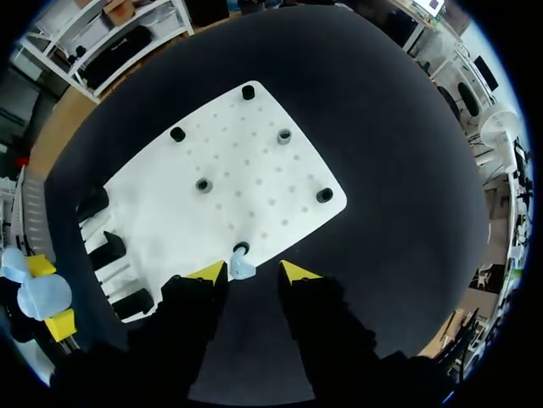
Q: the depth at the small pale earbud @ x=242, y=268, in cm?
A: 11.2cm
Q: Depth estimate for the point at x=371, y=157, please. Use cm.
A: 15.7cm
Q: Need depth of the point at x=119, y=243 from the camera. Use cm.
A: 13.4cm
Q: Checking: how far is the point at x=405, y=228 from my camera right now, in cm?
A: 14.6cm
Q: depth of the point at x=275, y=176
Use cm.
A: 15.3cm
